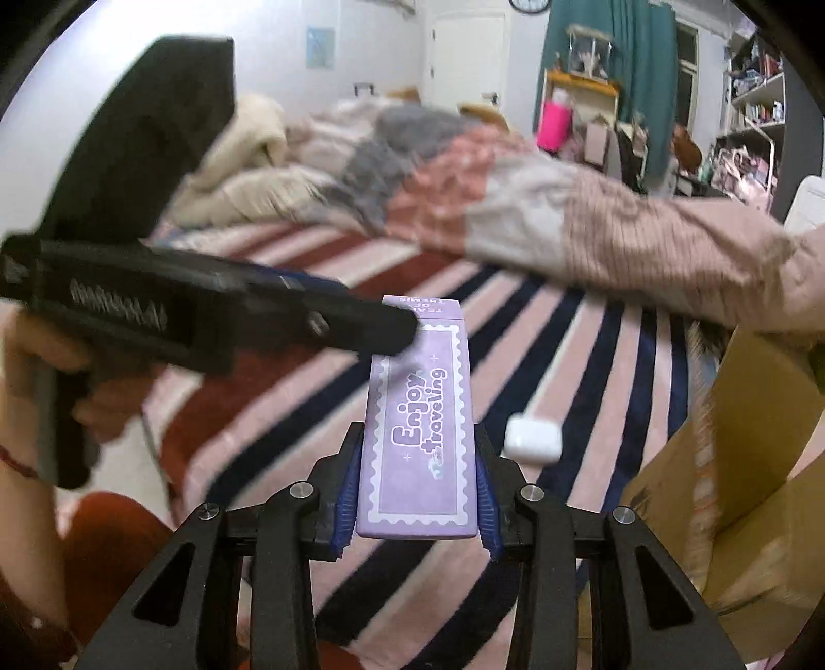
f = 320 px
Q: I need the width of the purple box located at (420, 411).
A: ~3.6 cm
Q: distance from the white earbud case located at (533, 438) to the bed located at (593, 350)?
A: ~19.3 cm
Q: Tell which is farther away: the white earbud case located at (533, 438) or the bed located at (593, 350).
A: The bed
